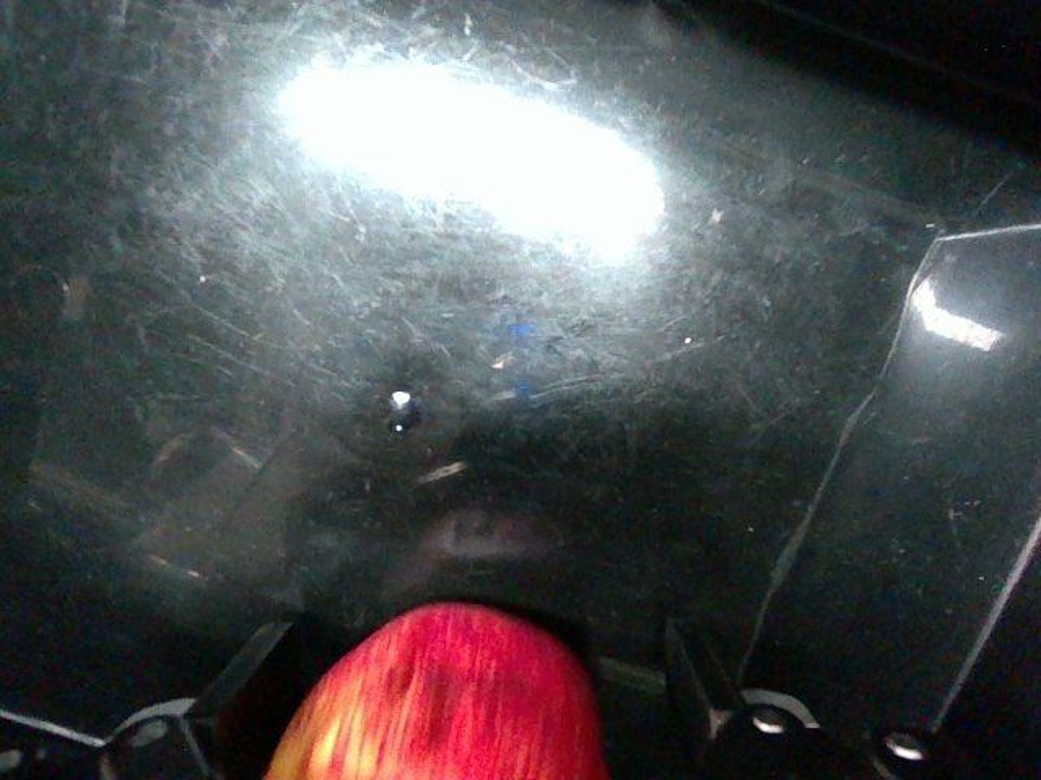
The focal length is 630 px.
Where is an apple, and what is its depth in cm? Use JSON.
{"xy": [461, 691], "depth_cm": 11.9}
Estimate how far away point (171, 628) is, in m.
0.15
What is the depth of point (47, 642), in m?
0.16
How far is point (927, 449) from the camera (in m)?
0.14
